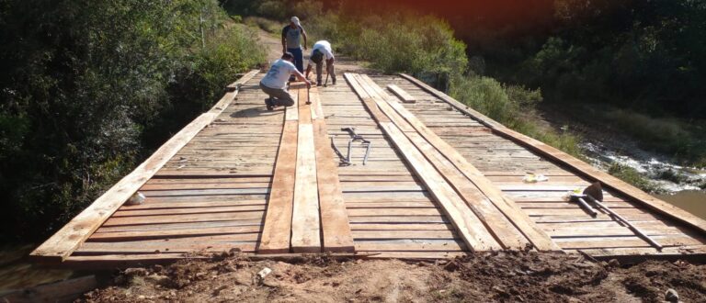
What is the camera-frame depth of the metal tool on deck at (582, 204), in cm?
433.2
